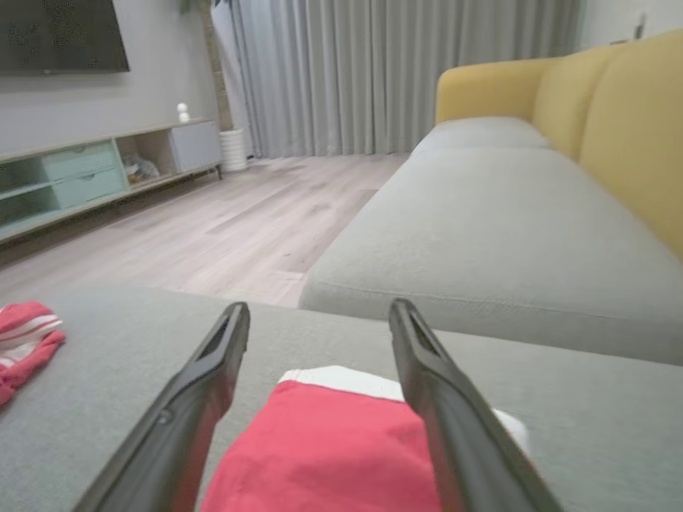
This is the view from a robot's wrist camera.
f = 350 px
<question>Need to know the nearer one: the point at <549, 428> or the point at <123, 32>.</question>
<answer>The point at <549, 428>.</answer>
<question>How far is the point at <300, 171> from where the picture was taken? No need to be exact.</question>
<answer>10 ft.</answer>
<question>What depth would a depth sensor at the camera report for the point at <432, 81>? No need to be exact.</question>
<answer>11 ft.</answer>
